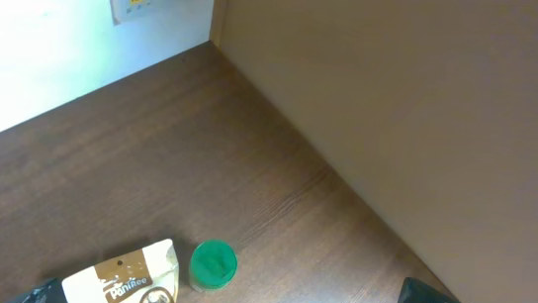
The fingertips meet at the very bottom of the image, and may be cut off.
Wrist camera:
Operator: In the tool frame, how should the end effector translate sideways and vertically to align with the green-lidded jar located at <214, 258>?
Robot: 3.1 cm left, then 22.1 cm down
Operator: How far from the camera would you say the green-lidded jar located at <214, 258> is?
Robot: ~45.2 cm
